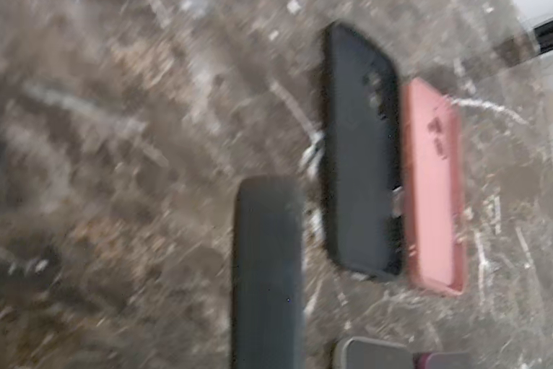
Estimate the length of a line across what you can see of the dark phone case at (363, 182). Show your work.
True span: about 15.0 cm
Edge pixels: (361, 35), (365, 273)
Span in the image = sqrt((365 - 361)^2 + (273 - 35)^2) = 238 px
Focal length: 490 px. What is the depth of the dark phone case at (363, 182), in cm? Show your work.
Depth = focal length * true span / span in the image = 490 * 15.0 / 238 = 30.9 cm
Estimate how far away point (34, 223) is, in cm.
16.3
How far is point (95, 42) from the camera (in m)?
0.189
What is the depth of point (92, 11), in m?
0.191
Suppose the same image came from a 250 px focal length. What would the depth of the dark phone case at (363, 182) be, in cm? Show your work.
Depth = focal length * true span / span in the image = 250 * 15.0 / 238 = 15.8 cm
